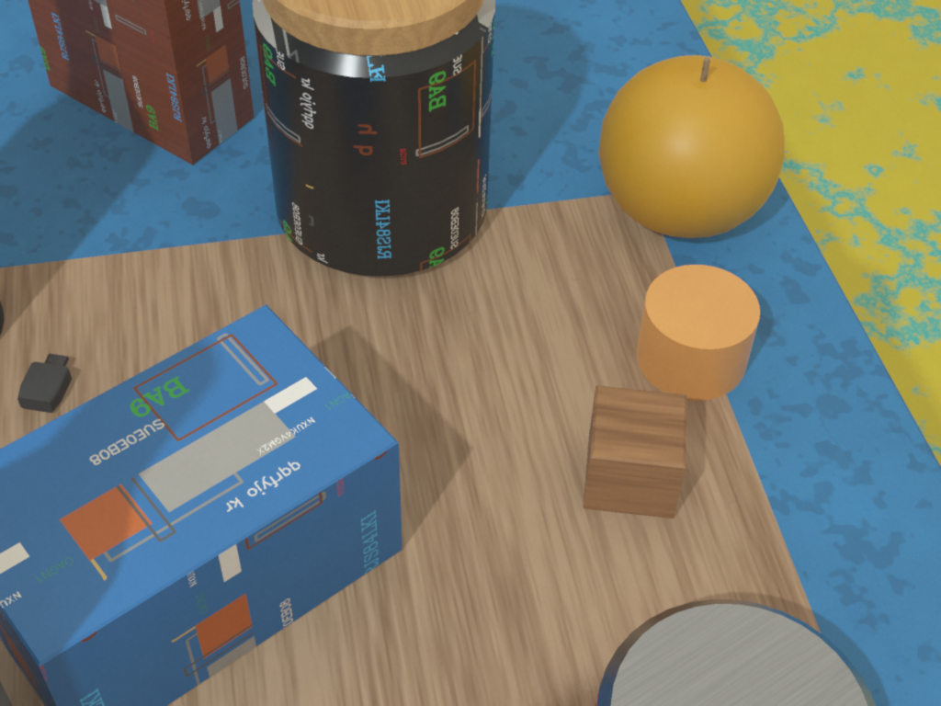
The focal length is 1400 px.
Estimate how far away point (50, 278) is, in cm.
57.0
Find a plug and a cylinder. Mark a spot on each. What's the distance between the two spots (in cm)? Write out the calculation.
Plug: at (45, 384), depth ≈ 52.4 cm
Cylinder: at (697, 331), depth ≈ 51.8 cm
Difference in the image plane ≈ 24.3 cm
Depth difference = 52.4 − 51.8 = 0.6 cm
Total distance = √(difference in the image plane² + depth difference²) = √(24.3² + 0.6²) = 24.3 cm
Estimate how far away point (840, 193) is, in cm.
159.7
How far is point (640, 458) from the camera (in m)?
0.477
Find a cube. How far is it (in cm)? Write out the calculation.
Location: (636, 451)
Edges: (630, 513), (643, 390)
Apparent span = √((643 − 630)² + (513 − 390)²) = 124 px
Actual span ≈ 4.4 cm
Depth = focal length × actual span / apparent span = 1400 × 4.4 / 124 = 49.7 cm
